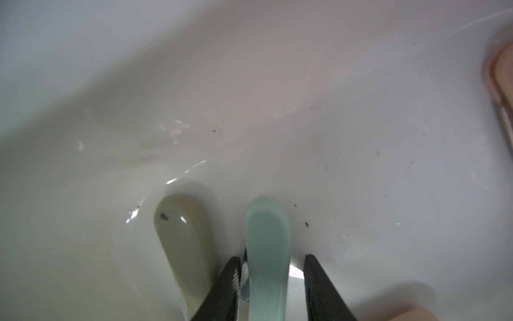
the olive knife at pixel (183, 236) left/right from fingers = left by 1.4 inches
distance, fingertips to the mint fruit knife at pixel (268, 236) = 0.9 inches
